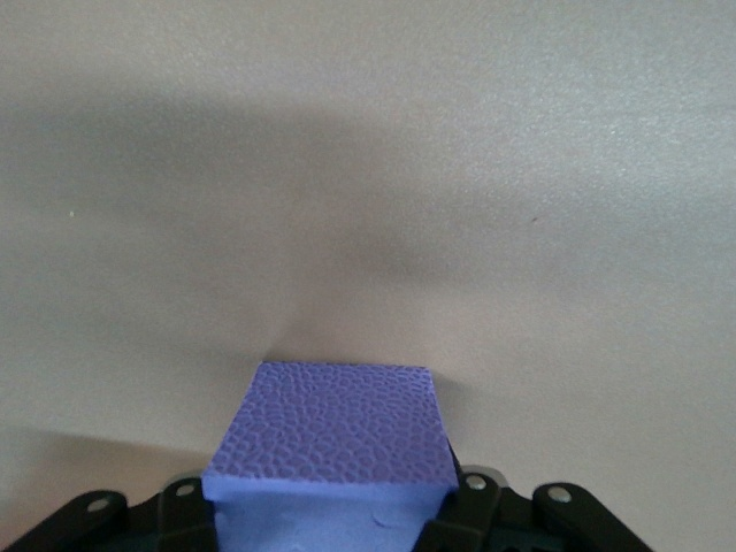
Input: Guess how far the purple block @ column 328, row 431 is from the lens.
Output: Its depth is about 0.116 metres.
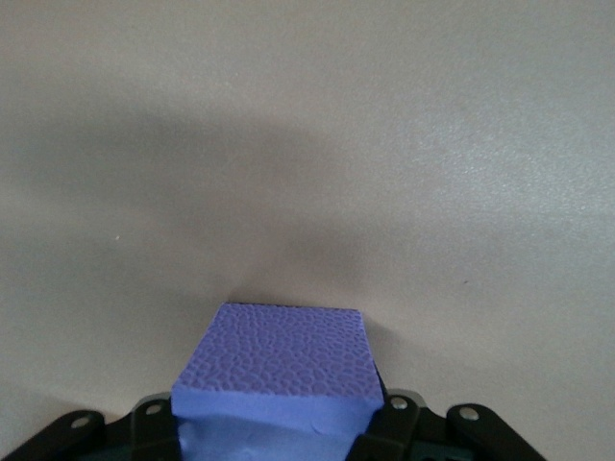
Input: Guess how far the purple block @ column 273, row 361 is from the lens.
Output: Its depth is about 0.117 metres.
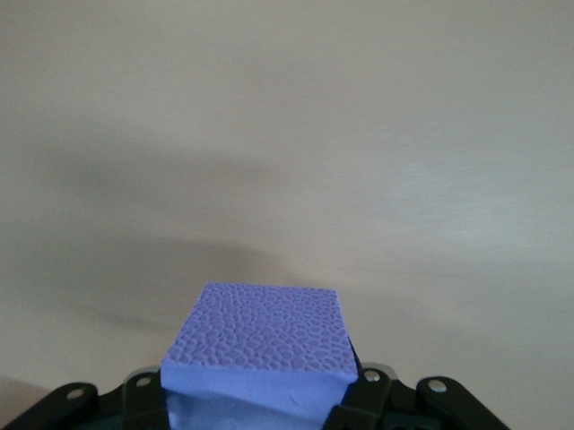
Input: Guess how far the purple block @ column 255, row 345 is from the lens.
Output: Its depth is about 0.112 metres.
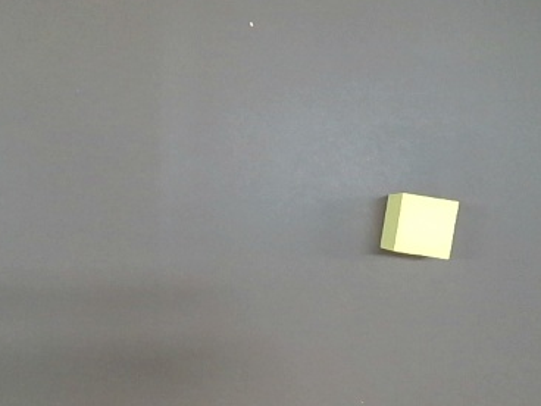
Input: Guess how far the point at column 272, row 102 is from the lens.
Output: Its depth is about 0.648 metres.
